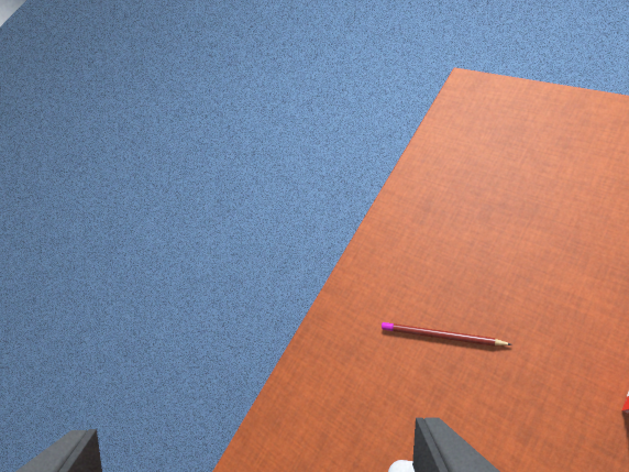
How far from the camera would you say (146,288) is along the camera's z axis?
5.461 ft

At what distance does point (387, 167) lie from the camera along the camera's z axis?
1531mm

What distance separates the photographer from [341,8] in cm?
204.9

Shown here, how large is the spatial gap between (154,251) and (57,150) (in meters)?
1.15

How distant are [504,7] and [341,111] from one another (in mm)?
805

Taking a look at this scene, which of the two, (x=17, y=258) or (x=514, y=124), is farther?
(x=17, y=258)

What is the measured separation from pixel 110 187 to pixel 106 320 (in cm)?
71.5

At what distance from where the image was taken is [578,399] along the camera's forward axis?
34.7 centimetres

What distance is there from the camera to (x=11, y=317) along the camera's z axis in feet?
6.09

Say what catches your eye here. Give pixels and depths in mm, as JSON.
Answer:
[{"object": "pen", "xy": [443, 335], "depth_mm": 399}]

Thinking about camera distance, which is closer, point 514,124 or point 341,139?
point 514,124

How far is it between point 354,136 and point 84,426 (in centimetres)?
149.2

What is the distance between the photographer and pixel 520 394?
363 millimetres

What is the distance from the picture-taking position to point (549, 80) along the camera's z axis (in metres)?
1.46

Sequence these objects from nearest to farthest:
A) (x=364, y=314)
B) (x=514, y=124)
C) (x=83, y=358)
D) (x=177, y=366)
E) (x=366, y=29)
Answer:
(x=364, y=314) < (x=514, y=124) < (x=177, y=366) < (x=83, y=358) < (x=366, y=29)

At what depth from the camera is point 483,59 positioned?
160.4 cm

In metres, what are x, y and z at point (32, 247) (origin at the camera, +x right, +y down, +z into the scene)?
(-1.407, 0.054, 2.031)

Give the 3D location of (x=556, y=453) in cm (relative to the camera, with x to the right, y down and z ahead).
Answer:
(20.1, 18.1, 33.6)
